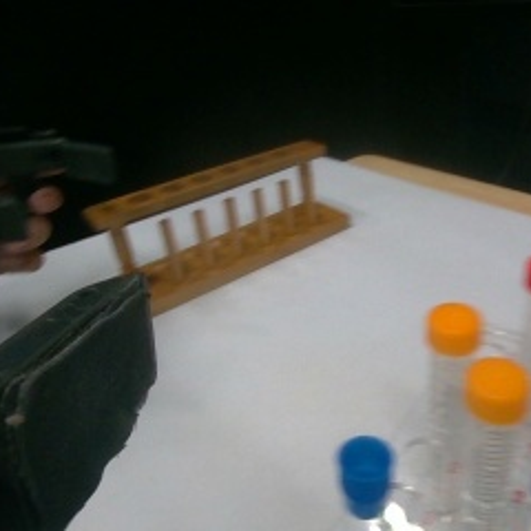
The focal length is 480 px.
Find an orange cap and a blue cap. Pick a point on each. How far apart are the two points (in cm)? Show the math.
Orange cap: pixel (496, 377), depth ≈ 15.2 cm
Blue cap: pixel (366, 456), depth ≈ 13.5 cm
Gap across the image ≈ 4.6 cm
Depth gap = 15.2 − 13.5 = 1.7 cm
Straight-line distance = √(gap across the image² + depth gap²) = √(4.6² + 1.7²) = 4.9 cm
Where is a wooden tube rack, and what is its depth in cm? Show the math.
Position in the image: (195, 268)
Edge pixels: (120, 261), (313, 195)
Apparent span = √((313 − 120)² + (261 − 195)²) = 204 px
Physical span ≈ 19.7 cm
Distance = focal length × physical span / apparent span = 480 × 19.7 / 204 = 46.4 cm
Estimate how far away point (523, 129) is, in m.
1.537
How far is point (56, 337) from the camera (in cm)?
6.4
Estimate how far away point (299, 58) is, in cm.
134.2
